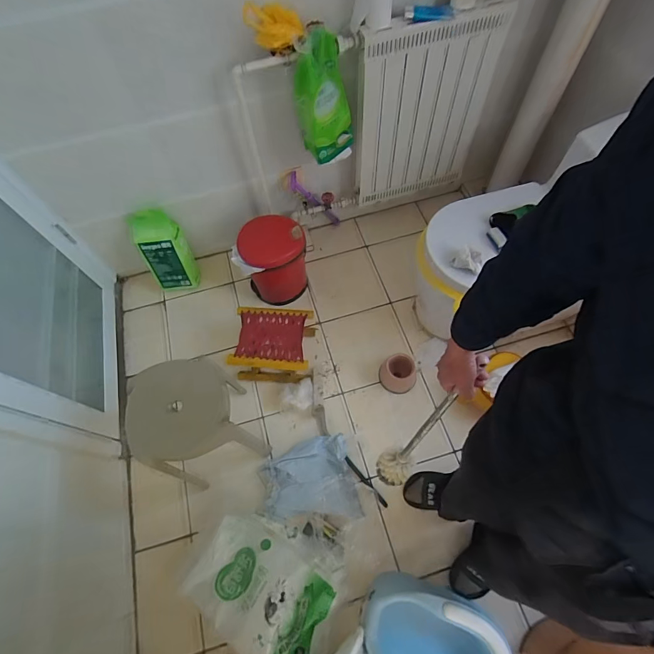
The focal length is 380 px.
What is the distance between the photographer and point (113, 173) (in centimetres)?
120.7

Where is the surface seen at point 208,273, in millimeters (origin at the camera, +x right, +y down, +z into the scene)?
(-505, -229, 1587)

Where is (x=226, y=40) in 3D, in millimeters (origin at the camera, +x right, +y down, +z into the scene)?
(-281, -797, 1036)

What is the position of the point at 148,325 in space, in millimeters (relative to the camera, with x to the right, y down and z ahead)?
(-730, -8, 1524)

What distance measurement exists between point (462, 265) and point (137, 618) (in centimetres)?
138.0

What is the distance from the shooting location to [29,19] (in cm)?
84.8

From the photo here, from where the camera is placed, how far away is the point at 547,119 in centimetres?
137.3

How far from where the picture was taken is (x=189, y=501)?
3.989ft

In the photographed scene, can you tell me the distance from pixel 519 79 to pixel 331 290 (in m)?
1.025

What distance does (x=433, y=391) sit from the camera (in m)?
1.336

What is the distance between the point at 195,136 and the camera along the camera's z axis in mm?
1170

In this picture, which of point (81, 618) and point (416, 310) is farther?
point (416, 310)

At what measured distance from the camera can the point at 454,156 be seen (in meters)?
1.486

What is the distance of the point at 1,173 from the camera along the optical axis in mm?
1029

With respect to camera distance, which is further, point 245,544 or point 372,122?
point 372,122

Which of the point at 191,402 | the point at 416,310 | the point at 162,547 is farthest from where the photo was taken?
the point at 416,310

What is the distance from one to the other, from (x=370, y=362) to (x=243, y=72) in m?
0.996

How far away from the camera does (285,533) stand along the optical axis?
3.733 feet

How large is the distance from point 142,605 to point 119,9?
62.74 inches

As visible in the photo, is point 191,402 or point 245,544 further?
point 245,544

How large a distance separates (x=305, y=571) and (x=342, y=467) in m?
0.295

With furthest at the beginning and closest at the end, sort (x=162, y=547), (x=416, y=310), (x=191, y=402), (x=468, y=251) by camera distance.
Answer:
(x=416, y=310)
(x=162, y=547)
(x=468, y=251)
(x=191, y=402)

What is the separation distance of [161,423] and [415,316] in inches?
38.85
